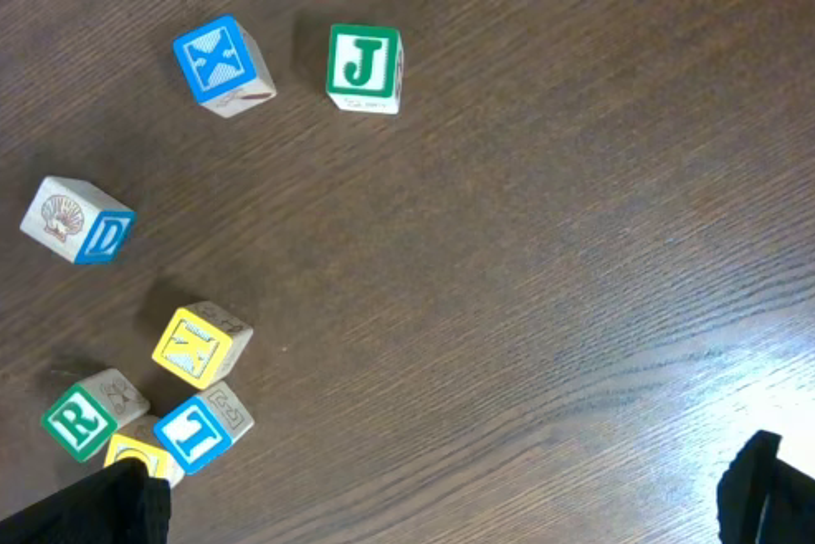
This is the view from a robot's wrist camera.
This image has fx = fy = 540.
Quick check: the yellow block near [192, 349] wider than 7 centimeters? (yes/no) no
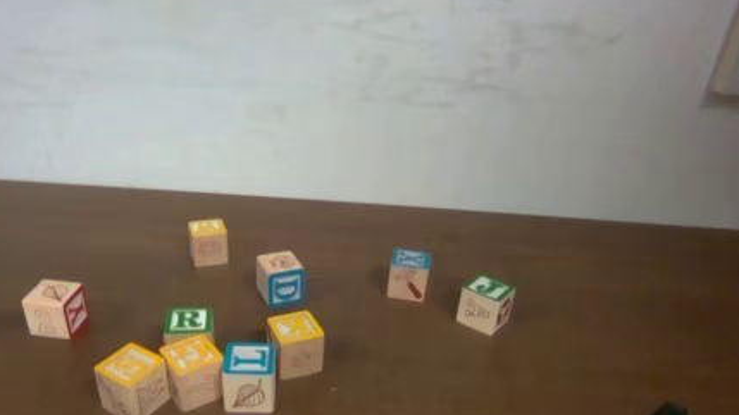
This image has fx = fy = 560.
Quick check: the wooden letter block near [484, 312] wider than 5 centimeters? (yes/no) no
